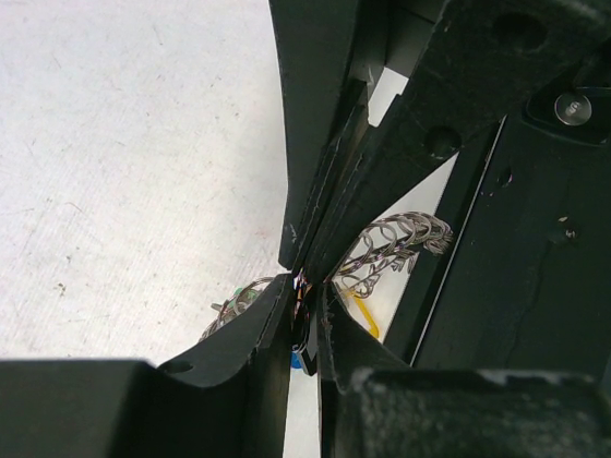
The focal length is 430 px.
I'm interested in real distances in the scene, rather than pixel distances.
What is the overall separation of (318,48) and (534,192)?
1.039ft

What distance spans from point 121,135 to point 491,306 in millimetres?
350

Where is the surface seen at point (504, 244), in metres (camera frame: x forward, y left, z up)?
(0.341, -0.161, -0.013)

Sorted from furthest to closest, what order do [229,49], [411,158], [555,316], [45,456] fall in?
[229,49] → [555,316] → [411,158] → [45,456]

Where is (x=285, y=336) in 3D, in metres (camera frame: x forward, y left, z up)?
(0.092, 0.004, -0.023)

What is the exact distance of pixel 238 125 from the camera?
38.2 cm

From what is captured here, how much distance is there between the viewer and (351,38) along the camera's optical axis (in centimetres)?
8.4

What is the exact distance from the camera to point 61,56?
41.3 cm

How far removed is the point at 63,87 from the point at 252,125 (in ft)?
0.61

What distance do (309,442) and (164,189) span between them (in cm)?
37.2

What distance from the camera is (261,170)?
372 mm

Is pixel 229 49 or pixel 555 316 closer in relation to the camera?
pixel 555 316

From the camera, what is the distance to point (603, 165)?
0.34 metres

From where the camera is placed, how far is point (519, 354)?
322mm

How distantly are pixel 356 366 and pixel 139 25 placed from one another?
0.43 m

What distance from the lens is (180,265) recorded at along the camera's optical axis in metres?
0.36

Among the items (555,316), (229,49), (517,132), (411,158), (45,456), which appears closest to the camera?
(45,456)

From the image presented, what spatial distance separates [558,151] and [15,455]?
1.323ft

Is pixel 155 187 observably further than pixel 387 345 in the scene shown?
Yes

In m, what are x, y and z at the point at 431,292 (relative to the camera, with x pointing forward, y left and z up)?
(0.342, -0.102, -0.051)

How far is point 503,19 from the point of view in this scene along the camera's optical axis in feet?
0.21

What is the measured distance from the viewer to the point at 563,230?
33.7 centimetres

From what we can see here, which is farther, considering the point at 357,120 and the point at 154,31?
the point at 154,31
